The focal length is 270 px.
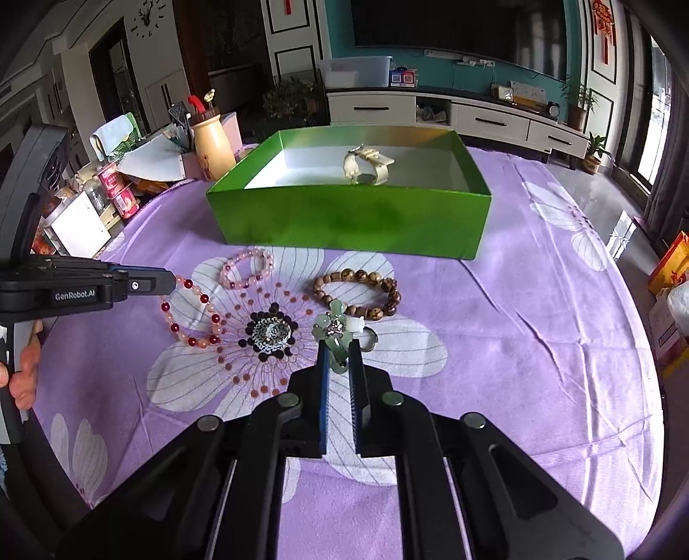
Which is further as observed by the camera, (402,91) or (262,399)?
(402,91)

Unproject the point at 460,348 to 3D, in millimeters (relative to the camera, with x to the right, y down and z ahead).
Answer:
(90, 51, 180)

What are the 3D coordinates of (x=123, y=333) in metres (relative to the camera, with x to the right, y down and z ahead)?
(-0.238, 0.058, 0.215)

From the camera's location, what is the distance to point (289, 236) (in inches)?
10.46

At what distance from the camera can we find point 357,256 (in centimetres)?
25.8

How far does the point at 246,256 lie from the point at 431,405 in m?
0.230

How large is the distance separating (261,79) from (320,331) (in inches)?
155.14

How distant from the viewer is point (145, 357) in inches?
7.69

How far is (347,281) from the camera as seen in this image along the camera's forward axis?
0.238 meters

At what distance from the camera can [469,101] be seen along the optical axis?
4.242 ft

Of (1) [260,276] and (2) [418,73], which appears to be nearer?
(1) [260,276]

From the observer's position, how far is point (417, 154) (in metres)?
0.356

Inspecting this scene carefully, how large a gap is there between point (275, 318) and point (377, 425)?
0.539ft

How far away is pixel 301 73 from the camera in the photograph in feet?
5.233

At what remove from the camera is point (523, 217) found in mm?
281

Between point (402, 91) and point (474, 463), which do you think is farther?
point (402, 91)

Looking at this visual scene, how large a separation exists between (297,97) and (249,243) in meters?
1.862

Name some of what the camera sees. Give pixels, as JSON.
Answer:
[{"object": "metal key ring", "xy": [338, 334]}, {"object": "red-and-peach round-bead bracelet", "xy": [190, 314]}]
